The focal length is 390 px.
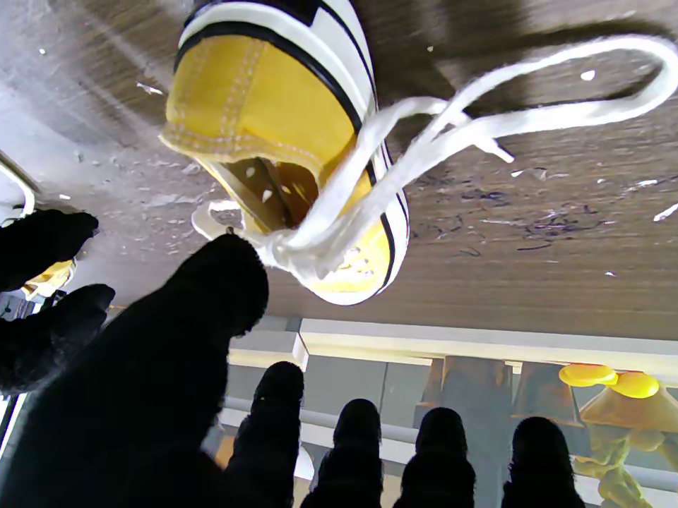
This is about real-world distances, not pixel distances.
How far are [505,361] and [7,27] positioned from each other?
522 mm

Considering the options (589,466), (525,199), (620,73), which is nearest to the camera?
(620,73)

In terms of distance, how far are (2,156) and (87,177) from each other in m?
0.062

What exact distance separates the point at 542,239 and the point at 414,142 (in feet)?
0.472

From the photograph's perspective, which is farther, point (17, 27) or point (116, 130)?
point (116, 130)

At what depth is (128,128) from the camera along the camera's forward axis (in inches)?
9.08

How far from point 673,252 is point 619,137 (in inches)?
5.53

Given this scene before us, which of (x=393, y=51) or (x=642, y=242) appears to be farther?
(x=642, y=242)

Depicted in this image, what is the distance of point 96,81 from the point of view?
193mm

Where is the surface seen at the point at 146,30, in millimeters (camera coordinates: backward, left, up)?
(-157, 76, 88)

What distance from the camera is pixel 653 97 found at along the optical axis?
0.141 metres

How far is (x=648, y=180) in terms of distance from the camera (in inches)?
7.38

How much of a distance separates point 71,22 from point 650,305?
0.449m

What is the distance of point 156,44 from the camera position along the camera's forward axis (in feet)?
0.534

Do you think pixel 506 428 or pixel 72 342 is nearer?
pixel 72 342

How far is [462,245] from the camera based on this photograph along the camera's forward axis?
0.986ft

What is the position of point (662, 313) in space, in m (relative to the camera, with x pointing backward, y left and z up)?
(-0.351, -0.300, -0.056)

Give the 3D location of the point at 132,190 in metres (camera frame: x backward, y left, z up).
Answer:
(-0.317, 0.168, 0.051)

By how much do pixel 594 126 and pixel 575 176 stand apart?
0.130 ft

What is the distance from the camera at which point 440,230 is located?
281 millimetres

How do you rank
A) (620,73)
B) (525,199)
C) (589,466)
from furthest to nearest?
1. (589,466)
2. (525,199)
3. (620,73)

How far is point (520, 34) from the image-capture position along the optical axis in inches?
5.11

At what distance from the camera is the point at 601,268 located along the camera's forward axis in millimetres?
289
